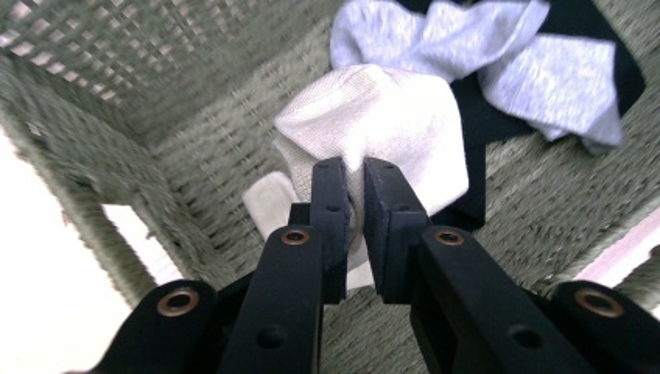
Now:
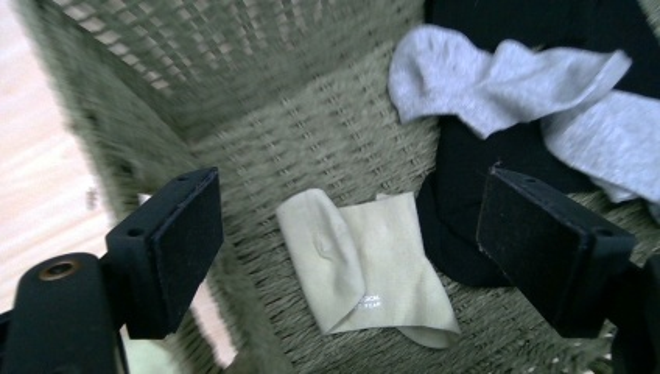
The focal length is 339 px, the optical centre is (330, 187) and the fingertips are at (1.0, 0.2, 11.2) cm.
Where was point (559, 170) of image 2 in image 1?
[499, 118]
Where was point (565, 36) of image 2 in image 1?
out of view
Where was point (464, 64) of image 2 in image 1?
[399, 30]
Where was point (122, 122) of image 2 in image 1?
[71, 140]
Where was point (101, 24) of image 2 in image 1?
[30, 46]
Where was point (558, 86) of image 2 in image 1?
[486, 39]
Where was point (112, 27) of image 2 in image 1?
[43, 47]
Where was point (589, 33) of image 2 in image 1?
out of view
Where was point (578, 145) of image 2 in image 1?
[511, 92]
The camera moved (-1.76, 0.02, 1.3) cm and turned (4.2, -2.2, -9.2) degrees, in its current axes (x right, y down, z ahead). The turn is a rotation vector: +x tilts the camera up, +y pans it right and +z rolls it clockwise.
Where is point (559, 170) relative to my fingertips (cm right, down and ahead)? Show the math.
Same point in image 1: (499, 118)
Lens distortion: small
Without the rotation = (499, 118) rotated by (-4.2, 2.2, 9.2) degrees = (521, 171)
Parallax in x = 521 - 559 = -38 px
Pixels from centre = 521 - 330 = 191 px
Depth = (focal length * move right - pixels from centre * move ahead) / parallax = (339 * (-1.76) - 191 * 1.3) / (-38) = (-596.64 - 248.3) / (-38) = -844.94 / (-38) = 22.2 cm
Right of the camera ≈ 15.2 cm
Down from the camera ≈ -1.1 cm
Offset = (right, down, depth) - fingertips = (15.2, -1.1, 22.2) - (1.0, 0.2, 11.2) = (14.2, -1.3, 11.0) cm
Would closing now pinch that exact spot? no
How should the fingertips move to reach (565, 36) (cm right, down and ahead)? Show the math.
Same point in image 1: out of view, so can't triangulate
Depth by eye ≈ 23.1 cm
Right of the camera ≈ 16.2 cm
Down from the camera ≈ -10.4 cm
Offset = (right, down, depth) - fingertips = (16.2, -10.4, 23.1) - (1.0, 0.2, 11.2) = (15.2, -10.6, 11.9) cm
Would closing now pinch that exact spot? no
